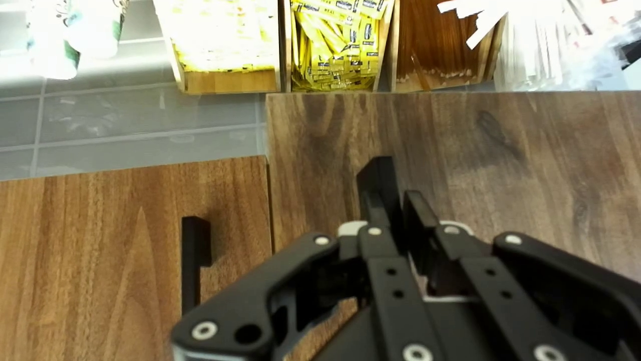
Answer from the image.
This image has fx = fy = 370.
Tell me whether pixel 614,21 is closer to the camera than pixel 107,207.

no

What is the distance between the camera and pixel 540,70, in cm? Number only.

55.0

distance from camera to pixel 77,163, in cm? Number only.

68.8

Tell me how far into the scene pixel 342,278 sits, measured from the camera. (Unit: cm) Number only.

12.2

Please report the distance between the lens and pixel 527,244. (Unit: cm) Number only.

11.8

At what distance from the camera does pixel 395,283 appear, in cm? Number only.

9.3

